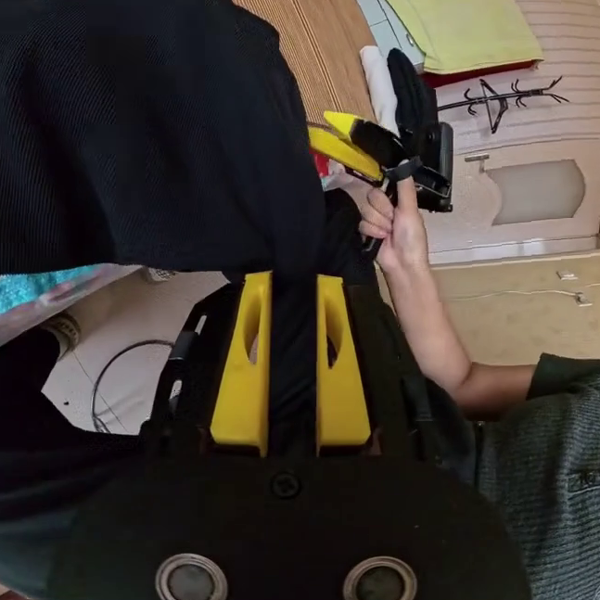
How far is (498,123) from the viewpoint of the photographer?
146.4 cm

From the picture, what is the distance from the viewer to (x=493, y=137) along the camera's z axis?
1.553m

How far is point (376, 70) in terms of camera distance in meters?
0.645

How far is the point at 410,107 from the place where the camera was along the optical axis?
26.36 inches

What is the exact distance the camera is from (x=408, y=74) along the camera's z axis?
2.113 feet

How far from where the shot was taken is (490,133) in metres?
1.553

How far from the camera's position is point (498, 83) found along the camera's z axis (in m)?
1.268
